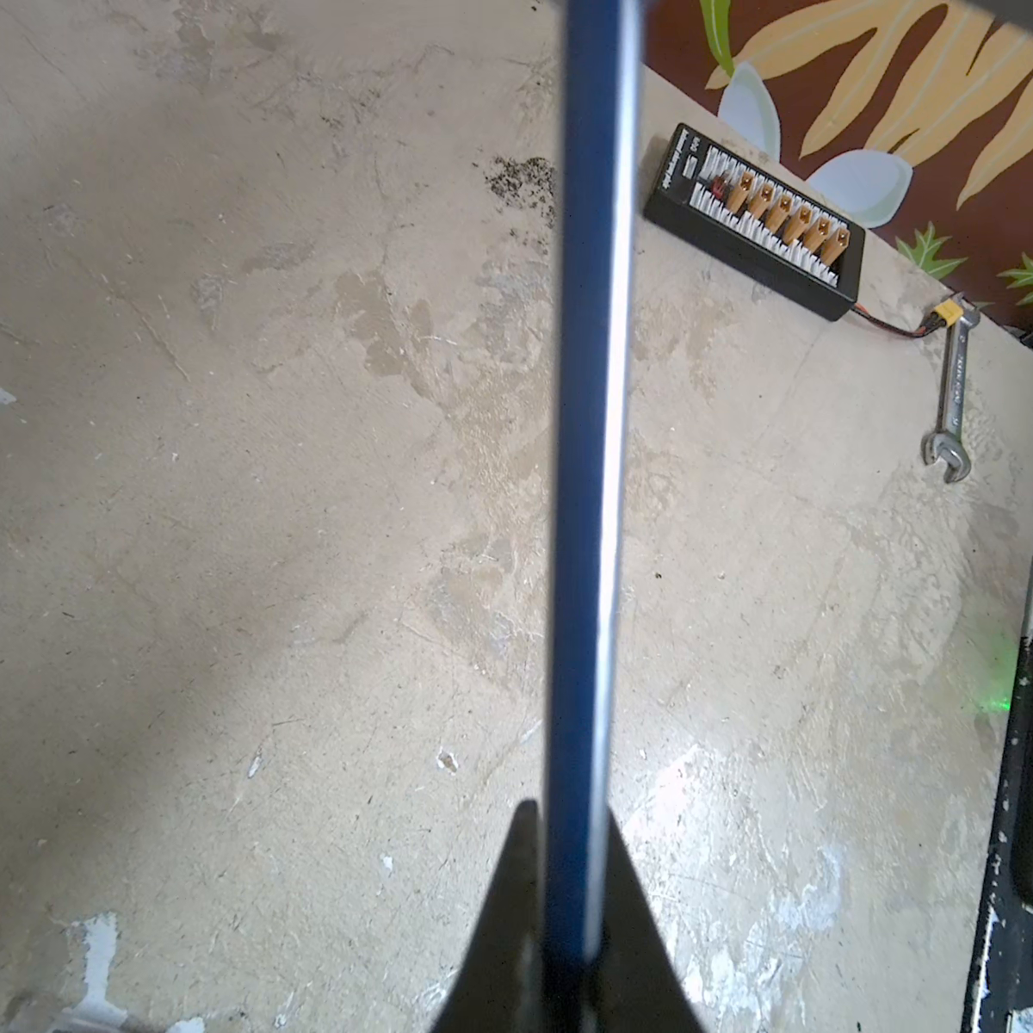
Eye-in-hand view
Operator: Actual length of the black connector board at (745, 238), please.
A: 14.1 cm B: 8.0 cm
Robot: A
